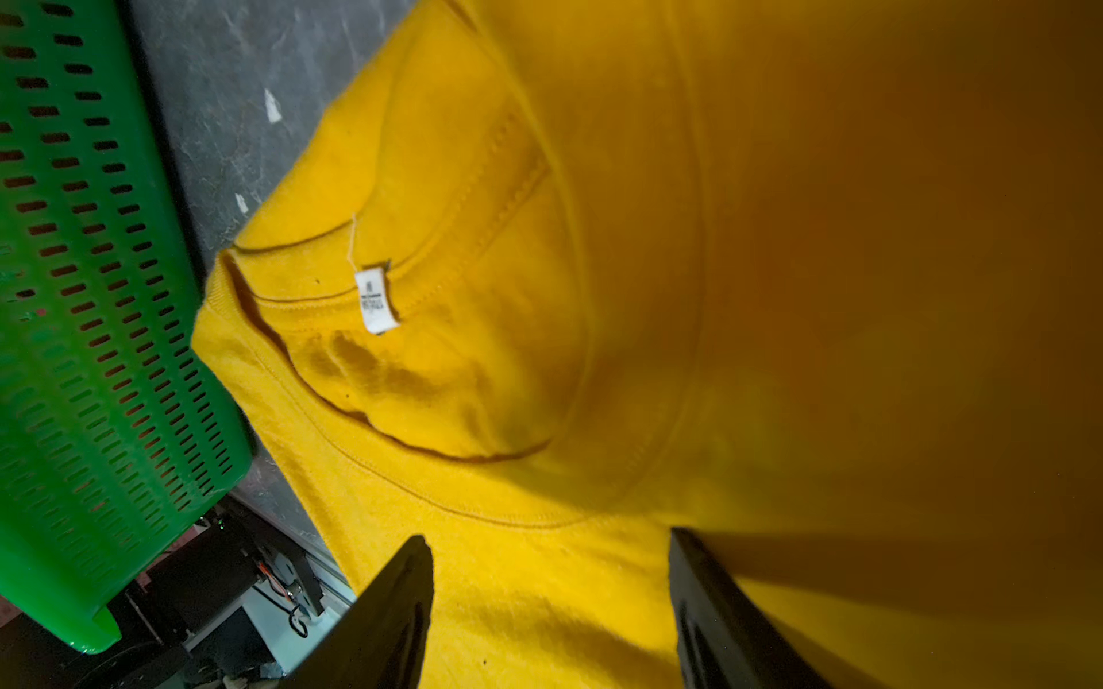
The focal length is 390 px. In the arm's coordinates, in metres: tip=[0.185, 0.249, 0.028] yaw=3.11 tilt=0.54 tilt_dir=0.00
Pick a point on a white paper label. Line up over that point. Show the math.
White paper label: at (381, 321)
Spot straight below the gripper: (562, 534)
Offset right in the image ≈ -0.056 m
Offset up in the image ≈ 0.044 m
Image right, in the arm's axes = (cos(yaw), sin(yaw)) = (cos(3.11), sin(3.11)) = (-1.000, 0.032)
Image up, in the arm's axes = (-sin(yaw), cos(yaw)) = (-0.032, -1.000)
Move = offset right × image right + offset up × image up = -0.056 × (-1.000, 0.032) + 0.044 × (-0.032, -1.000) = (0.055, -0.046) m
Target = tip + move = (0.185, 0.249) + (0.055, -0.046) = (0.240, 0.203) m
Distance to move = √(0.055² + (-0.046)²) = 0.072 m
Lined up already (within 0.02 m)? 0.072 ≥ 0.02, so no
